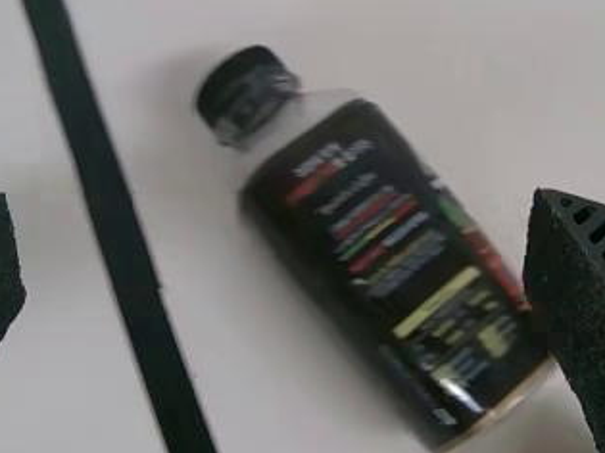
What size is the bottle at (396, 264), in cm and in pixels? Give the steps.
Physical size ≈ 17.0 cm
Edges: (231, 55), (508, 406)
Size in pixels = √((508 − 231)² + (406 − 55)²) = 447 px
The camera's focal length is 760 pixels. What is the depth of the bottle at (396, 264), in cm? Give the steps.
Distance = focal length × physical size ÷ size in pixels = 760 × 17.0 ÷ 447 = 28.9 cm
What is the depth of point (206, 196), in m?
0.332
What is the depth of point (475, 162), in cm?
34.9
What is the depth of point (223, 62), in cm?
30.6
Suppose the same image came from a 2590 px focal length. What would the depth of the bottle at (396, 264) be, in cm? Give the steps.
Distance = focal length × physical size ÷ size in pixels = 2590 × 17.0 ÷ 447 = 98.5 cm
